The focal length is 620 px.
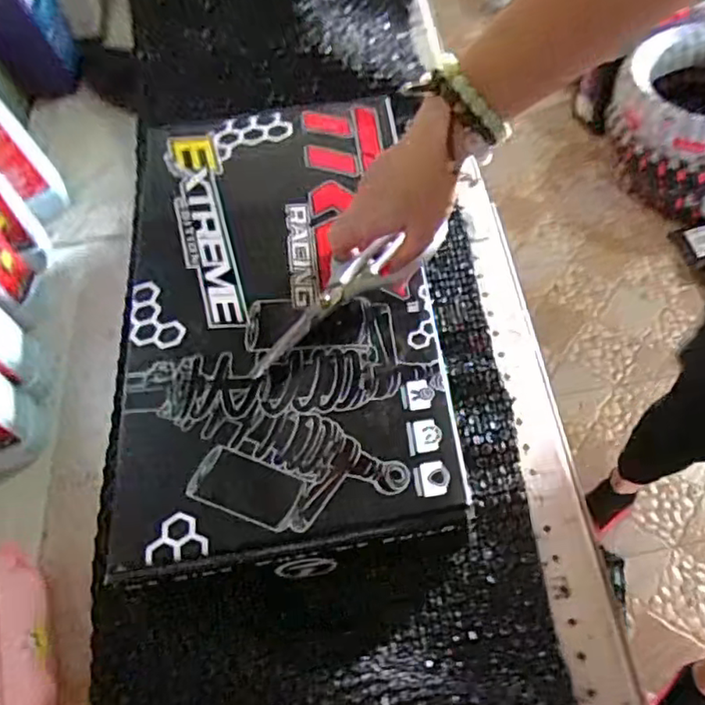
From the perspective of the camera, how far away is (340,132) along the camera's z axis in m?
0.670

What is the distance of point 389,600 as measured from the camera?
17.53 inches

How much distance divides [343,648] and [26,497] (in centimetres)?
31.2

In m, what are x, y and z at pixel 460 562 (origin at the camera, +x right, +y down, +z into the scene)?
(0.086, 0.165, 0.457)

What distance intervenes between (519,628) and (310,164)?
0.467 metres

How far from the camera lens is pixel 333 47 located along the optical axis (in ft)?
2.720

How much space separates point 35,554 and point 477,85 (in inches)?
19.52

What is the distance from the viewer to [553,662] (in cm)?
39.4

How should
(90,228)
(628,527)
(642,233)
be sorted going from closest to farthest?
(90,228), (628,527), (642,233)

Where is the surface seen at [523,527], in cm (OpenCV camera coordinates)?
(13.9, 14.1, 46.4)

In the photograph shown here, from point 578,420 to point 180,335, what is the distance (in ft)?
3.498

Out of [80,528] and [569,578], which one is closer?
[569,578]

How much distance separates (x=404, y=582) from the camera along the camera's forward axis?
45.3 centimetres

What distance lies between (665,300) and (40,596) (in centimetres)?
151.3

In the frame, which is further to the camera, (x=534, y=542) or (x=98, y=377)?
(x=98, y=377)

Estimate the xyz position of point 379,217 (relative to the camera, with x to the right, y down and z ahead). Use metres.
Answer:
(0.029, -0.102, 0.515)

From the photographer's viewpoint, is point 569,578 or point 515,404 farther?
point 515,404

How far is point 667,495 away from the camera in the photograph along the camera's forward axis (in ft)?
4.002

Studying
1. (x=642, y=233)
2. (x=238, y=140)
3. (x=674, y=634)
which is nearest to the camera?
(x=238, y=140)

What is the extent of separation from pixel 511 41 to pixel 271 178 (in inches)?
11.02

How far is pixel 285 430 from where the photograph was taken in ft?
1.530

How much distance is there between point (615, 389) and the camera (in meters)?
1.393

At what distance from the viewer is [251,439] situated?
466 millimetres
